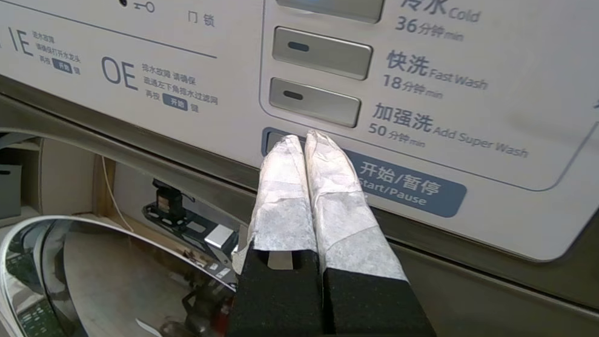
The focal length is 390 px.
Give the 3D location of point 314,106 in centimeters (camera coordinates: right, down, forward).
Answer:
(0.4, -2.1, 13.1)

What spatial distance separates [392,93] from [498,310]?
0.08 metres

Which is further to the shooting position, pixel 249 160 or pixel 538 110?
pixel 249 160

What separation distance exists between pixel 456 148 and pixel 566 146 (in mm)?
28

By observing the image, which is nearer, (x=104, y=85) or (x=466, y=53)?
(x=466, y=53)

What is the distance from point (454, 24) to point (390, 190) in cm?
5.6

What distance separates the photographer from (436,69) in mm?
115

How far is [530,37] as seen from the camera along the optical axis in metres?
0.10

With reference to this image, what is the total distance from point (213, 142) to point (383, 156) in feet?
0.21

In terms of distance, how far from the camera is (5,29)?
0.537 ft

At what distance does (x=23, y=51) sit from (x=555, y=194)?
21.4cm

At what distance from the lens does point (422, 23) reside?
0.365 feet

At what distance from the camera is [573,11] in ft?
0.33

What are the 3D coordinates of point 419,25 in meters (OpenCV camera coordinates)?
(0.033, -0.040, 0.112)

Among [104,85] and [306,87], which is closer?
[306,87]

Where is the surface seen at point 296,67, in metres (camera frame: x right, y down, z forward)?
(-0.001, -0.033, 0.126)

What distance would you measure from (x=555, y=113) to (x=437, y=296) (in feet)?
0.23

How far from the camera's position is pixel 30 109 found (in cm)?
18.2

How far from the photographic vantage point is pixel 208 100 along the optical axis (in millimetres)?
146

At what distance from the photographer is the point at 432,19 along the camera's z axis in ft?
0.36

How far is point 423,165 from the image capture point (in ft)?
0.42
